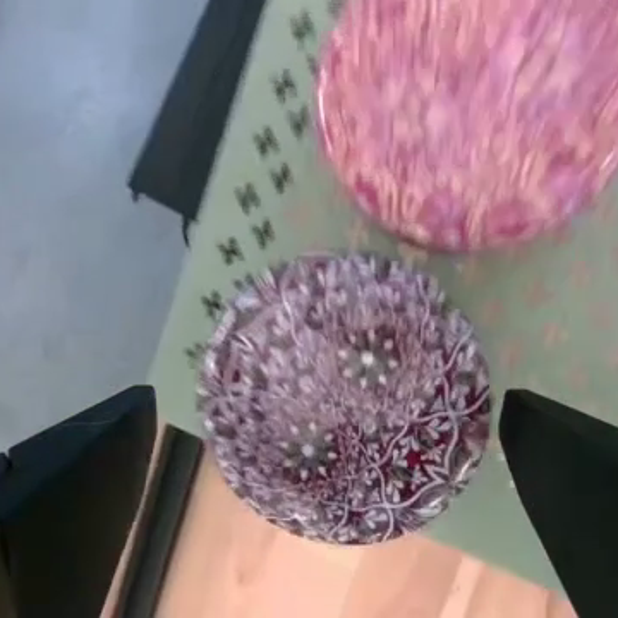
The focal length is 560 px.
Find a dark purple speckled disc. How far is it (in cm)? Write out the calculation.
Location: (342, 395)
Edge pixels: (196, 399), (490, 399)
Size in the image = 490 - 196 = 294 px
Actual size ≈ 5.8 cm
Depth = focal length × actual size / size in the image = 560 × 5.8 / 294 = 11.0 cm
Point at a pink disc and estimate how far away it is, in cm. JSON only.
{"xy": [486, 112], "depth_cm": 9.9}
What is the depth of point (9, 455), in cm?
7.4
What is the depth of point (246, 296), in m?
0.115
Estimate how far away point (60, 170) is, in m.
1.261
